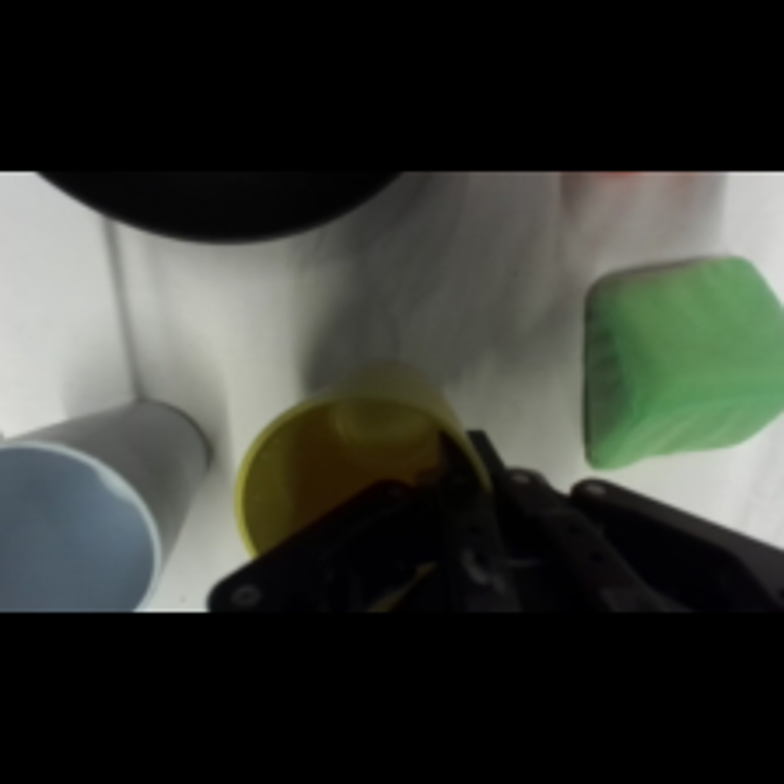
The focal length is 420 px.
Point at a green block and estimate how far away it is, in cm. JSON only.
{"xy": [691, 358], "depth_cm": 18.1}
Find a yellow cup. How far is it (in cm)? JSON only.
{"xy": [386, 421], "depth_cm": 20.3}
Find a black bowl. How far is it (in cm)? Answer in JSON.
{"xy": [183, 204], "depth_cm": 15.8}
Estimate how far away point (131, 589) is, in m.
0.170
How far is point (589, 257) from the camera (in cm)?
20.7
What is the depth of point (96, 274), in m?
0.199
